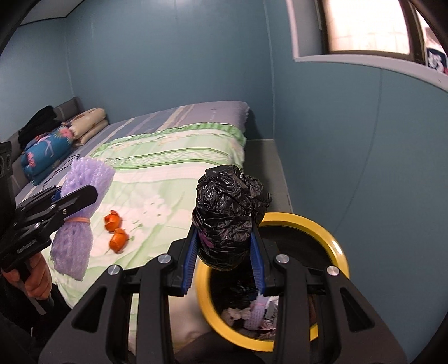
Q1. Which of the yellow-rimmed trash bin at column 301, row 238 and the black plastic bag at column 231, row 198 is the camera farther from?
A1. the yellow-rimmed trash bin

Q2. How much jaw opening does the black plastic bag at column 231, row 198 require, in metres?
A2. 0.038 m

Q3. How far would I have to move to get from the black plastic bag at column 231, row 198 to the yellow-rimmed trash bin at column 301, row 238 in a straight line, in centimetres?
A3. 29.3 cm

